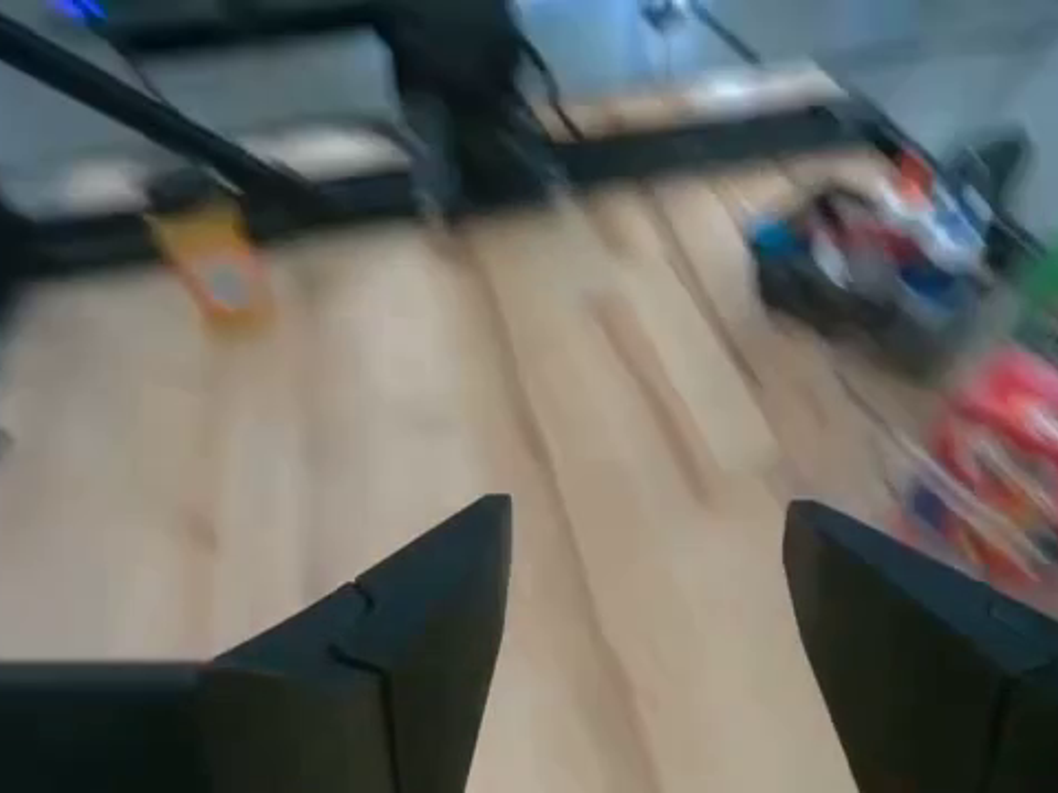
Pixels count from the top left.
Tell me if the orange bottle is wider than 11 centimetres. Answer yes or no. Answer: No
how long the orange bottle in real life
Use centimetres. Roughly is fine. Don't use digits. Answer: Eleven centimetres
